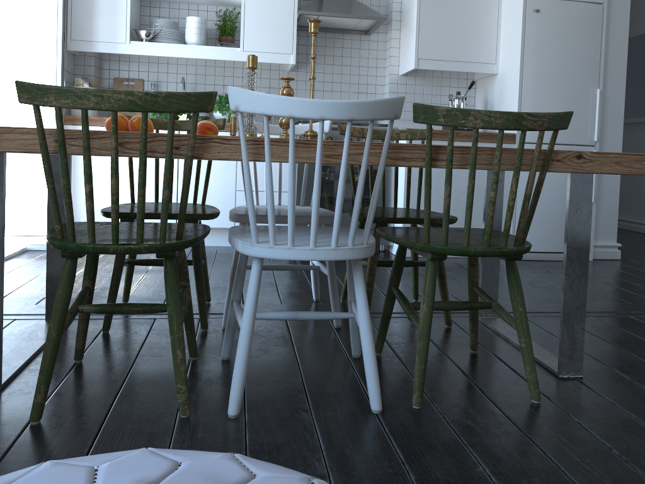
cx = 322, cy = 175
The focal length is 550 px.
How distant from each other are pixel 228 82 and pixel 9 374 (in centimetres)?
305

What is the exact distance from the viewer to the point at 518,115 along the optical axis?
1456 millimetres

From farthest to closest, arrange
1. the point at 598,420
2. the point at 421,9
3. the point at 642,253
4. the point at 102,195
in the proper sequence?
the point at 642,253 > the point at 421,9 > the point at 102,195 > the point at 598,420

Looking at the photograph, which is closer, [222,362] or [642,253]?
[222,362]

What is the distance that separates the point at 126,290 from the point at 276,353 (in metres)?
0.87

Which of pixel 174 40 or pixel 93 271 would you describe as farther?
pixel 174 40

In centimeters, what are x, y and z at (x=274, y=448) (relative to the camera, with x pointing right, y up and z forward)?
(-11, -63, 128)

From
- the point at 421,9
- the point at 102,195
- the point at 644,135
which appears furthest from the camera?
the point at 644,135

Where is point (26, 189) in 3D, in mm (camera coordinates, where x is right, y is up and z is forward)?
(-6287, -287, 11767)

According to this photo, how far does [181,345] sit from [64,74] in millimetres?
3009

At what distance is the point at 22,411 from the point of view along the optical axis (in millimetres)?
1404

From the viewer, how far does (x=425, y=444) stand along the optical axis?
1319mm

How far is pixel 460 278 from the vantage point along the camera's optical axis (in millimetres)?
3198

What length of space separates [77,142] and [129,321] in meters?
1.04

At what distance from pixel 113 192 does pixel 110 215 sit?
75 centimetres

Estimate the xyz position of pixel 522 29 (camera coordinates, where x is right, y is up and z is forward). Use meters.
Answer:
(1.37, 1.00, 3.80)

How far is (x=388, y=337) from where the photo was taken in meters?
2.09

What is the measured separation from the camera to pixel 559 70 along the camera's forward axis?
12.5 feet

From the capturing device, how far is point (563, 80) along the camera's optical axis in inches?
151

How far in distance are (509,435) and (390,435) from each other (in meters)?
0.30

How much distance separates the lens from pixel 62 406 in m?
1.44

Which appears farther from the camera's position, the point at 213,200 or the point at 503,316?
the point at 213,200

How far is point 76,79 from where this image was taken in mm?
3819
